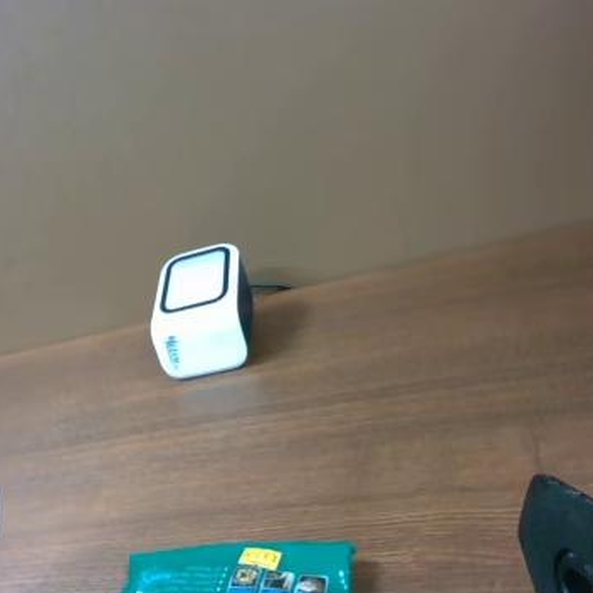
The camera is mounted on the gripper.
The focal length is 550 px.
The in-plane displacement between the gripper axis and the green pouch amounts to 0.5 centimetres left and 17.3 centimetres down.
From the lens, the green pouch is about 28.1 centimetres away.
